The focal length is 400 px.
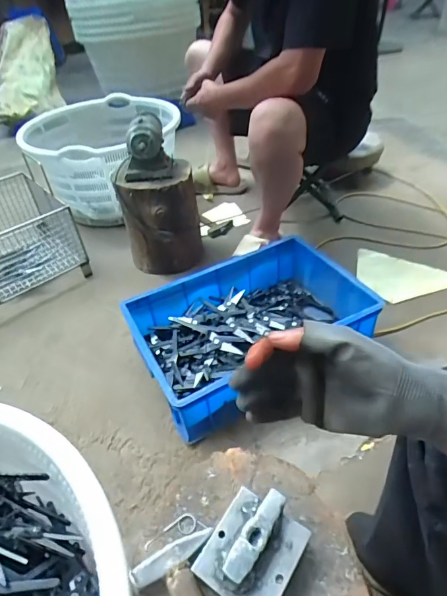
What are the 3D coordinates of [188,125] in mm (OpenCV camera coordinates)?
(-122, -596, 1383)

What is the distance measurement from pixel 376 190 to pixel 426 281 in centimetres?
65.6

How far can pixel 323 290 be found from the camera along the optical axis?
111.0 cm

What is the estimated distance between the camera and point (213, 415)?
83.7 centimetres

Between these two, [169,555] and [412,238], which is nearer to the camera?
[169,555]

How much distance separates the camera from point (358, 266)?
4.136 feet

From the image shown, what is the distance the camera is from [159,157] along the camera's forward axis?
1.080 metres

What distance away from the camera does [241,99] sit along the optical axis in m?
0.977

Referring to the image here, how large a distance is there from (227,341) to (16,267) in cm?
68.1

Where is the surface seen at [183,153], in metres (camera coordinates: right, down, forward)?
(-0.155, -0.563, 1.557)

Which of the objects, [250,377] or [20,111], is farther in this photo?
[20,111]

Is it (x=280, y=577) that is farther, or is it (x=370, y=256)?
(x=370, y=256)

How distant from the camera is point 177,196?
109.0cm

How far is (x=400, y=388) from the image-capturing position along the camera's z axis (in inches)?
10.86

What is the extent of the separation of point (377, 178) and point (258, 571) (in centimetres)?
161.4

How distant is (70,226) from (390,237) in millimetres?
1012

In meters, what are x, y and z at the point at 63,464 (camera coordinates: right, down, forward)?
(-0.194, 0.202, 0.486)

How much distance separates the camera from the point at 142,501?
75.6 centimetres

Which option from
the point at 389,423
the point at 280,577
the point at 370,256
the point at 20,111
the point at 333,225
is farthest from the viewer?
the point at 20,111

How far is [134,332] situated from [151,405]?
0.799 ft

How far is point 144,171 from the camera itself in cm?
109.2

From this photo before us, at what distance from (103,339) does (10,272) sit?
357 millimetres

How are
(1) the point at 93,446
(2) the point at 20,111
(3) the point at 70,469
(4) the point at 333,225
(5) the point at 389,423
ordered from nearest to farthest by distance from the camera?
(5) the point at 389,423
(3) the point at 70,469
(1) the point at 93,446
(4) the point at 333,225
(2) the point at 20,111
